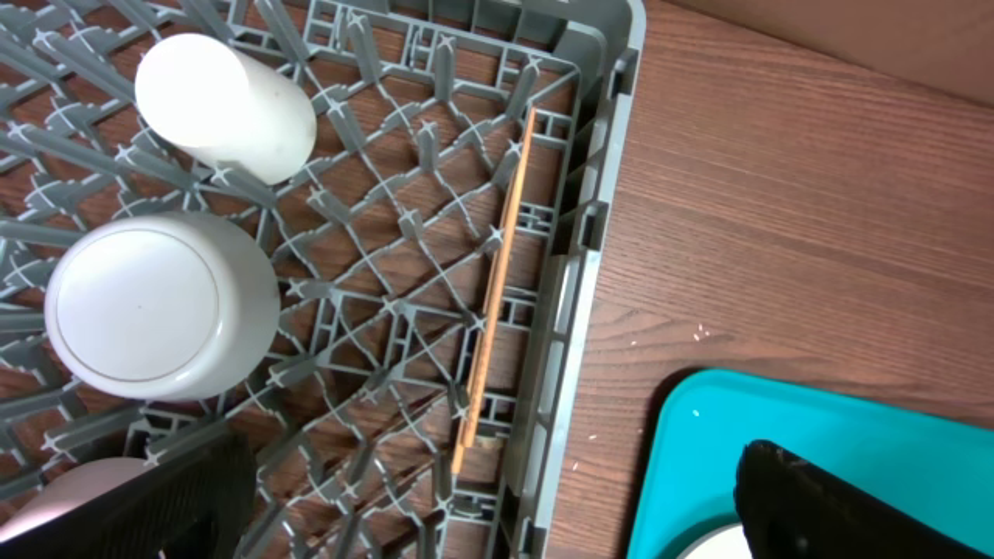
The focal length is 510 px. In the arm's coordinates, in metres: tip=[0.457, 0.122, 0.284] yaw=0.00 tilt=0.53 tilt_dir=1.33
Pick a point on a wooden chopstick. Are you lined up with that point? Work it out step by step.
Wooden chopstick: at (499, 272)
Spot straight below the gripper: (444, 349)
Gap right in the picture ≈ 0.034 m
Gap up in the picture ≈ 0.053 m
Picture right, in the arm's axes = (cos(yaw), sin(yaw)) = (cos(0.00), sin(0.00)) = (1.000, 0.000)
Picture up, in the arm's axes = (-sin(yaw), cos(yaw)) = (0.000, 1.000)
Move = gap right × picture right + gap up × picture up = 0.034 × (1.000, 0.000) + 0.053 × (0.000, 1.000) = (0.034, 0.053) m
Target = tip + move = (0.457, 0.122) + (0.034, 0.053) = (0.491, 0.175) m
Length of the move = √(0.034² + 0.053²) = 0.063 m
Lined up (within 0.02 m)? 0.063 ≥ 0.02, so no
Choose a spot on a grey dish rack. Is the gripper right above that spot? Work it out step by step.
Grey dish rack: at (90, 170)
Spot straight below the gripper: (444, 349)
Gap right in the picture ≈ -0.228 m
Gap up in the picture ≈ 0.114 m
Picture right, in the arm's axes = (cos(yaw), sin(yaw)) = (cos(0.00), sin(0.00)) = (1.000, 0.000)
Picture up, in the arm's axes = (-sin(yaw), cos(yaw)) = (0.000, 1.000)
Move = gap right × picture right + gap up × picture up = -0.228 × (1.000, 0.000) + 0.114 × (0.000, 1.000) = (-0.228, 0.114) m
Target = tip + move = (0.457, 0.122) + (-0.228, 0.114) = (0.229, 0.236) m
Length of the move = √((-0.228)² + 0.114²) = 0.255 m
Lined up (within 0.02 m)? 0.255 ≥ 0.02, so no
